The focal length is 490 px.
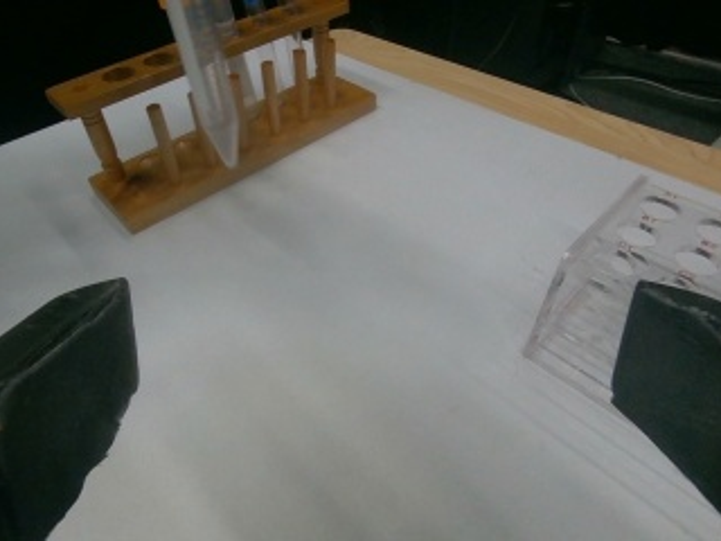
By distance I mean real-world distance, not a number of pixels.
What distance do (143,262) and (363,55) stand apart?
1.279 ft

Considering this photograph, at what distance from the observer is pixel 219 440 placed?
22.7cm

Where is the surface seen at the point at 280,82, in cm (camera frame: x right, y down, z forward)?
(-8.2, -19.1, 49.1)

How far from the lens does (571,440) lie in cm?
23.0

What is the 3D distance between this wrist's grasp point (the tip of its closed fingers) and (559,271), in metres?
0.129

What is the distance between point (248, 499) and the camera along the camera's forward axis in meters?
0.209

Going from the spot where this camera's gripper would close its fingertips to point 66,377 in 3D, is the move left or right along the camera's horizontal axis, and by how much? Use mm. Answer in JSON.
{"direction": "left", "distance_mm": 41}

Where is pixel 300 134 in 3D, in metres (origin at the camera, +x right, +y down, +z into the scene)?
(-0.049, -0.110, 0.391)

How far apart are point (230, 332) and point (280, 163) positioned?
16.6 cm

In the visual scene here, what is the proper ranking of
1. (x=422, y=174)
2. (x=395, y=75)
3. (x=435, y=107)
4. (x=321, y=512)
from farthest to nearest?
(x=395, y=75) > (x=435, y=107) > (x=422, y=174) > (x=321, y=512)

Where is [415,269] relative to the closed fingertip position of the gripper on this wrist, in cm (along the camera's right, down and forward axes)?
(3.3, -0.7, 19.4)

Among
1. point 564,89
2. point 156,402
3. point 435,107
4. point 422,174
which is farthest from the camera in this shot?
point 564,89

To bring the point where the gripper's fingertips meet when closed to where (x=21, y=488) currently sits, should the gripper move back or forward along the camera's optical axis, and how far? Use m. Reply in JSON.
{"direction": "back", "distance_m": 0.057}

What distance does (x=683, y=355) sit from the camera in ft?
0.257

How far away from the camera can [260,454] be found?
22.4cm

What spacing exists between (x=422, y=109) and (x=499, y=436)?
1.002 ft

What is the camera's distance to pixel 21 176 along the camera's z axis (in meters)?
0.378

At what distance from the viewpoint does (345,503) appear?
8.23 inches

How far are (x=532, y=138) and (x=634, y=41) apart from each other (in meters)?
1.948

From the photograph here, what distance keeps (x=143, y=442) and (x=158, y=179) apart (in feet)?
0.647

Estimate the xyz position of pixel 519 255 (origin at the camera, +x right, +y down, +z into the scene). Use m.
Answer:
(0.098, -0.009, 0.313)

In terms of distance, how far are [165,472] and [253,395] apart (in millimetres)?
53

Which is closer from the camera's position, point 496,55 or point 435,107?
point 435,107

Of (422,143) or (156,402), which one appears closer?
(156,402)

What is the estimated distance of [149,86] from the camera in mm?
313

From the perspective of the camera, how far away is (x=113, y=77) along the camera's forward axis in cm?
31.3

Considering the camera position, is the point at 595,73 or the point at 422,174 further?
the point at 595,73
